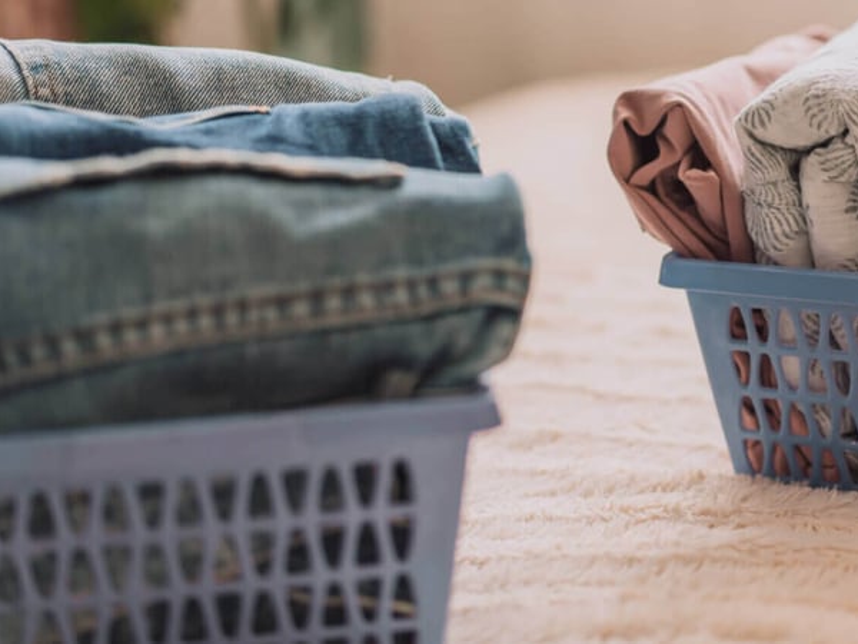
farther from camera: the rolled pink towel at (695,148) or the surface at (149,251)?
The rolled pink towel at (695,148).
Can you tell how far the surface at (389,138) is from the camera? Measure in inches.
34 inches.
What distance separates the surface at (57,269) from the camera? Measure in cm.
75 centimetres.
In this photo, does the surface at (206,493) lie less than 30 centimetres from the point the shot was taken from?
No.
